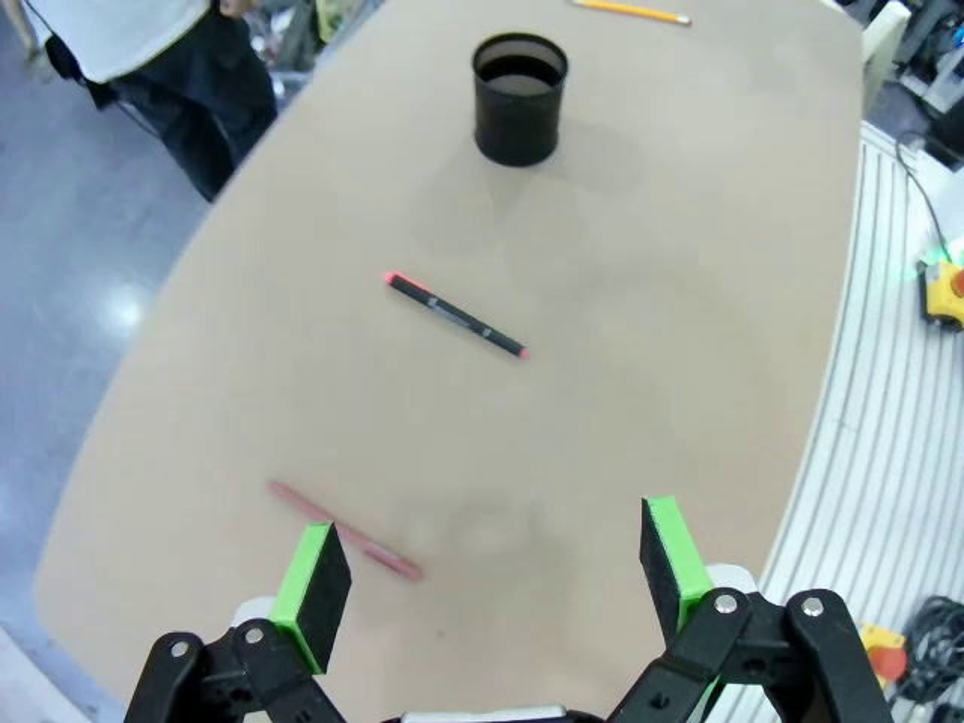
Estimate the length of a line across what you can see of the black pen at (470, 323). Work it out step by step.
Actual size ≈ 13.9 cm
Edges: (386, 274), (528, 357)
Size in the image = √((528 - 386)² + (357 - 274)²) = 164 px
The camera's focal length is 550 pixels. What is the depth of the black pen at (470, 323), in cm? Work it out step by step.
Depth = focal length × actual size / size in the image = 550 × 13.9 / 164 = 46.6 cm
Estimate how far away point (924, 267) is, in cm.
59.4
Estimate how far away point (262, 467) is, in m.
0.427
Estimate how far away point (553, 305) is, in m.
0.458
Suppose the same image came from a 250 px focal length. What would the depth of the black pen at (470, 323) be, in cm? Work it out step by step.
Depth = focal length × actual size / size in the image = 250 × 13.9 / 164 = 21.2 cm
